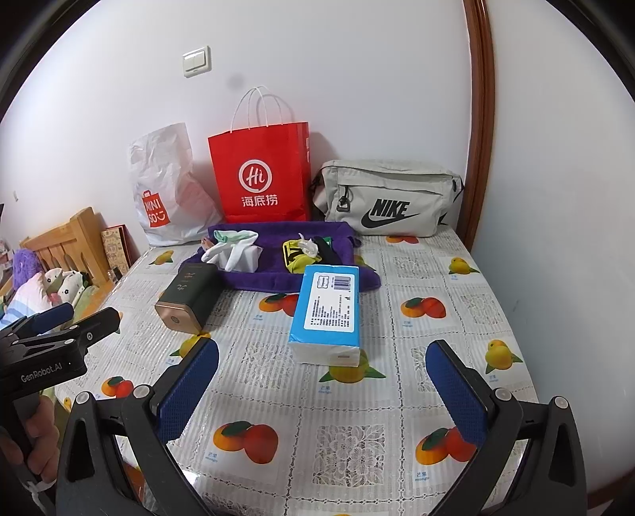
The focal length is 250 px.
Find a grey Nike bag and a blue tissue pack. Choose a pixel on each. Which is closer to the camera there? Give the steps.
Grey Nike bag: pixel (380, 197), depth ≈ 54.7 cm
Blue tissue pack: pixel (325, 326), depth ≈ 30.9 cm
Depths: 30.9 < 54.7
Closer to the camera: blue tissue pack
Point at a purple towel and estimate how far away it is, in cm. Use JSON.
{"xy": [272, 276], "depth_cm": 43.3}
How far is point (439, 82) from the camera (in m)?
0.474
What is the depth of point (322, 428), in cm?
24.9
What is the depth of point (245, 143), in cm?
50.0
